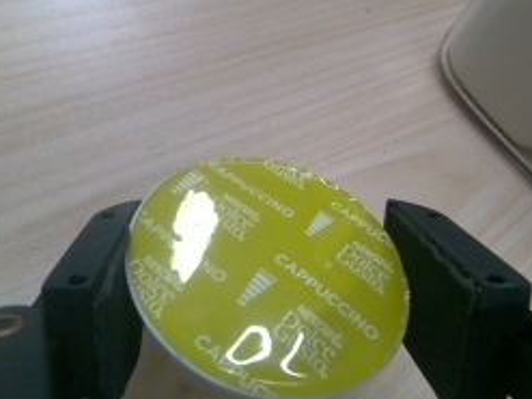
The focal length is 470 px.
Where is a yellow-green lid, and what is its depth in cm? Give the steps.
Position in the image: (268, 281)
Endpoints: (130, 280), (406, 280)
Size in the image = 406 - 130 = 276 px
True size ≈ 4.8 cm
Distance from the camera = focal length · true size / size in the image = 470 · 4.8 / 276 = 8.2 cm
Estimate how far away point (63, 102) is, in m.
0.15
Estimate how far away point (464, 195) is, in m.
0.17
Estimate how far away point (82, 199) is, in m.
0.14
